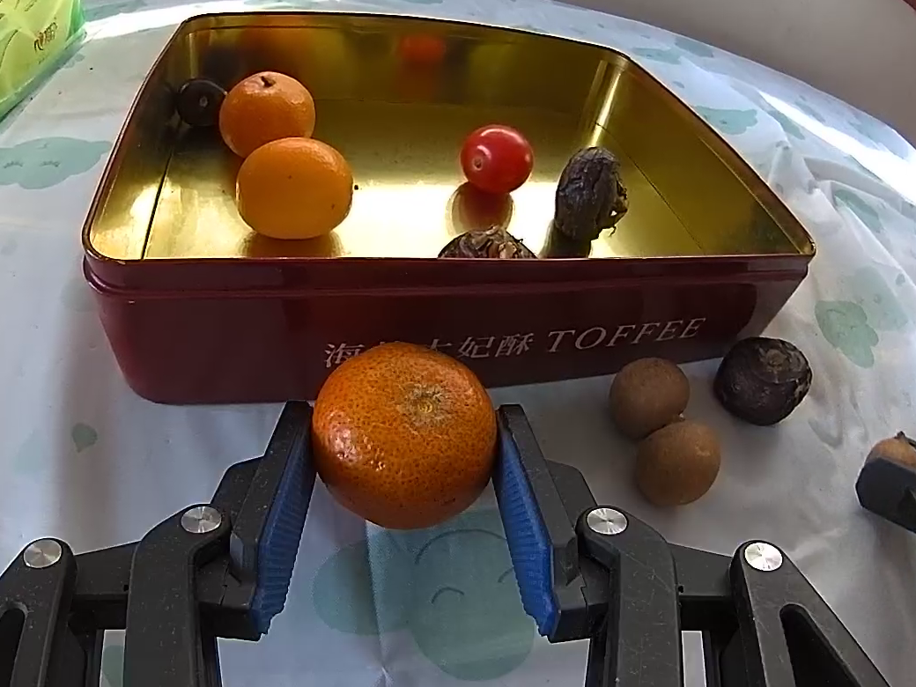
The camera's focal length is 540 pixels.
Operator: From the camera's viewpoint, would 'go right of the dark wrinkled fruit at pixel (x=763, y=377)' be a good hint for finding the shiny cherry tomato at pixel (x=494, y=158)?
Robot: No.
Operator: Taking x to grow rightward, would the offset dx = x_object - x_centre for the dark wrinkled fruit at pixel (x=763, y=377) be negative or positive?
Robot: Positive.
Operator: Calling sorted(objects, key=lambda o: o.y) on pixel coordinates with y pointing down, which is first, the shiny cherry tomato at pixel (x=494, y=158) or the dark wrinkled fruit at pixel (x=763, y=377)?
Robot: The shiny cherry tomato.
